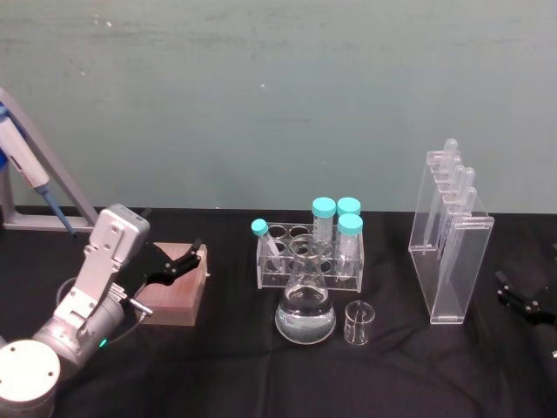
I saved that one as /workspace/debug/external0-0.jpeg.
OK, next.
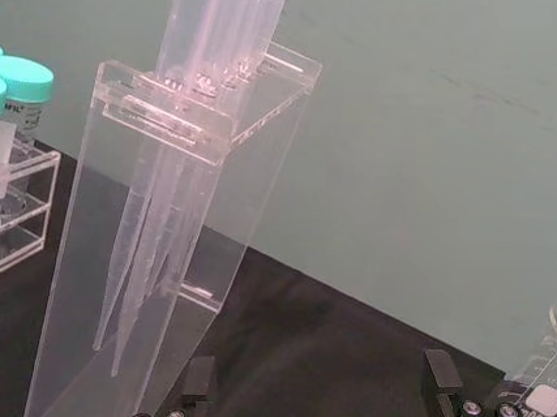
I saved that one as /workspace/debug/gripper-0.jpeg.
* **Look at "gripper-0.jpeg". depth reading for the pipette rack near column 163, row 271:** 7.3 inches
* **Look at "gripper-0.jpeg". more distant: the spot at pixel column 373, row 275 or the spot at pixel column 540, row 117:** the spot at pixel column 373, row 275
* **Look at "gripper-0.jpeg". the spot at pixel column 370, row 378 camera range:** 14.2 inches
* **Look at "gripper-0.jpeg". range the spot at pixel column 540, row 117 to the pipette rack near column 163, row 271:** 25.0 inches
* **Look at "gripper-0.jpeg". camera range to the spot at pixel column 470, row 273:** 31.1 inches
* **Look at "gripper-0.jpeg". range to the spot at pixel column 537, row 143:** 26.8 inches
